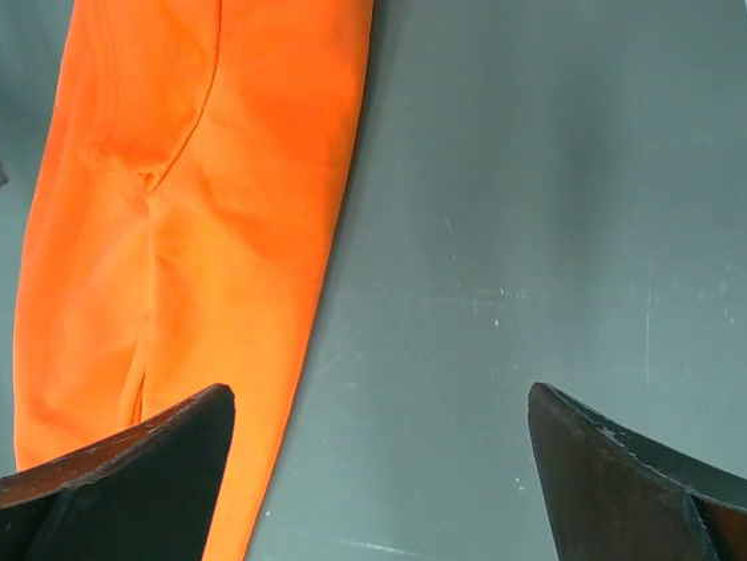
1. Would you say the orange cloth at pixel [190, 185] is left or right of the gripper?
Left for the orange cloth at pixel [190, 185].
